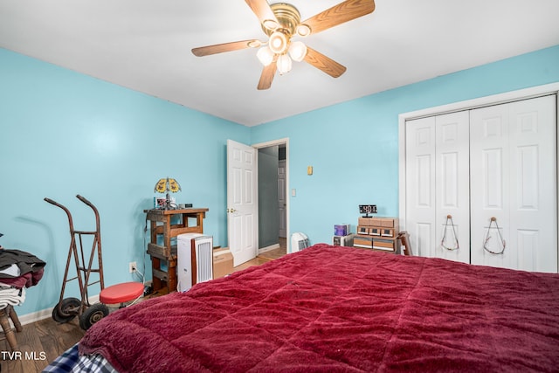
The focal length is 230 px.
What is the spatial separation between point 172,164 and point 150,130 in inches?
20.3

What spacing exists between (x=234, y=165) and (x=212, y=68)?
1.73 meters

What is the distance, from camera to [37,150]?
227 centimetres

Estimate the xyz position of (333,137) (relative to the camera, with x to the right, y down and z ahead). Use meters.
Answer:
(0.81, -0.74, 3.52)

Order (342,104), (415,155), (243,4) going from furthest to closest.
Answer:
(342,104)
(415,155)
(243,4)

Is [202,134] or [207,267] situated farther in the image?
[202,134]

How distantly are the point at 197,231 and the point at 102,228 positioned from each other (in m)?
1.03

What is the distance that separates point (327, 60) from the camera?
6.00 ft

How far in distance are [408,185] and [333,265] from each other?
6.30 feet

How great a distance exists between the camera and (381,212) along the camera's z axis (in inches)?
121

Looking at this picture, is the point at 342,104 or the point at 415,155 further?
the point at 342,104

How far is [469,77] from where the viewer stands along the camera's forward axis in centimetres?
252

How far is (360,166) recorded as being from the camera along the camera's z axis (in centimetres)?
326

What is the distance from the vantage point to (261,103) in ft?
11.2

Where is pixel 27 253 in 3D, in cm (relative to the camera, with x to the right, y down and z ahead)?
(-204, 54, 189)

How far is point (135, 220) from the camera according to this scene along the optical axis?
2.93 m

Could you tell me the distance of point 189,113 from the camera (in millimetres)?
3529

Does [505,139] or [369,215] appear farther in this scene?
[369,215]

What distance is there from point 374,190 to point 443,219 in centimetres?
83

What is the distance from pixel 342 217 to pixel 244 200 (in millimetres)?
1736

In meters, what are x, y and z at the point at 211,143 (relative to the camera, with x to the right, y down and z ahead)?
(-1.11, -0.70, 3.82)

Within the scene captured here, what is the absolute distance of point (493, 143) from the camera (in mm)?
2432

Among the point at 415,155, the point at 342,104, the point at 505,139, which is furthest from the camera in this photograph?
the point at 342,104
